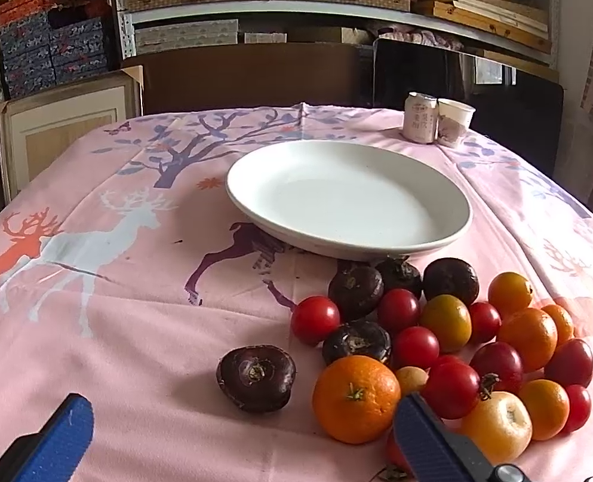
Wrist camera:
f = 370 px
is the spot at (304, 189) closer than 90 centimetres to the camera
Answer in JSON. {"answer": true}
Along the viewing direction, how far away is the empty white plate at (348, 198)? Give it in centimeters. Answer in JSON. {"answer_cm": 41.6}
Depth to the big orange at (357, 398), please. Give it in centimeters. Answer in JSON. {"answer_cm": 16.0}
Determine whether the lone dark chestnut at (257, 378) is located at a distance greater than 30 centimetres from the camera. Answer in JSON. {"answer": false}
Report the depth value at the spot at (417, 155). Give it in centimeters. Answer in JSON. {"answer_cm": 59.6}
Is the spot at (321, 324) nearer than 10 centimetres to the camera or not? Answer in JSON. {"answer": false}
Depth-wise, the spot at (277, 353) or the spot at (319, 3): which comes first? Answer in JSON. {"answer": "spot at (277, 353)"}
